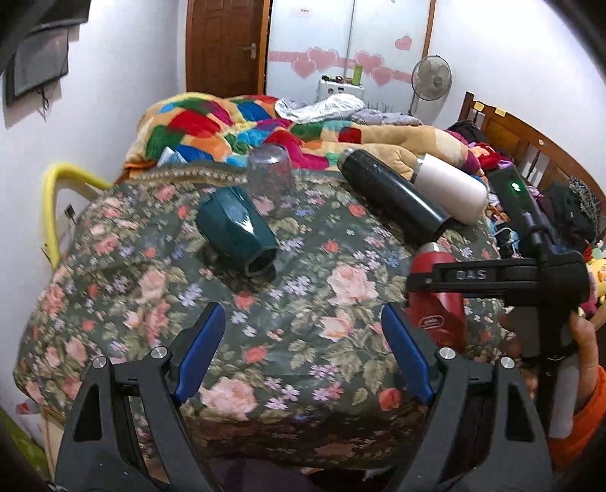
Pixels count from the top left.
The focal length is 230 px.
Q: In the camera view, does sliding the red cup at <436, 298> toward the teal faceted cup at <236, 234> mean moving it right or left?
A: left
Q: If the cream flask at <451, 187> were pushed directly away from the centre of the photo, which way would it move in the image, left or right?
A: right
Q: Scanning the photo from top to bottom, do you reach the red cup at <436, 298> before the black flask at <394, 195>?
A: no
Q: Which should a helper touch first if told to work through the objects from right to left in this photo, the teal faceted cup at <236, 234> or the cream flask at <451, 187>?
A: the cream flask
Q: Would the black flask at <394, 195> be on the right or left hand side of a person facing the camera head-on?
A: left
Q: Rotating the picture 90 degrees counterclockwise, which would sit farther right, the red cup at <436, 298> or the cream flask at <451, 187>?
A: the red cup
